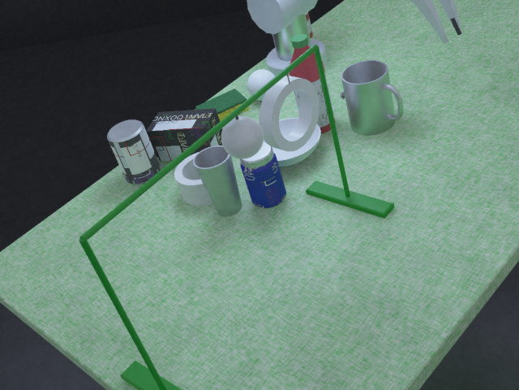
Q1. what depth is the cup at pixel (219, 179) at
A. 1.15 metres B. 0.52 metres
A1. A

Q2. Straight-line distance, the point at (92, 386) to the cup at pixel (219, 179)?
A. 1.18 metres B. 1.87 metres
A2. A

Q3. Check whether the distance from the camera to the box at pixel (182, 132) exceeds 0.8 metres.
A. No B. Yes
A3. B

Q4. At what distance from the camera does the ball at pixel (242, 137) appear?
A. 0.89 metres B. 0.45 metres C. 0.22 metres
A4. A

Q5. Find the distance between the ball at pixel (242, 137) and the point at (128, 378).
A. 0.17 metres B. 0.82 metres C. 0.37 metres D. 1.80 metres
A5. C

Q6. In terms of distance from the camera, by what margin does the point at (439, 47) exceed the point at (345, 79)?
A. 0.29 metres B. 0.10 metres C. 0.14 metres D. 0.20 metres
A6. D

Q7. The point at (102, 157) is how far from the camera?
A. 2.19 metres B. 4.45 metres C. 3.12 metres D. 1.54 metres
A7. C

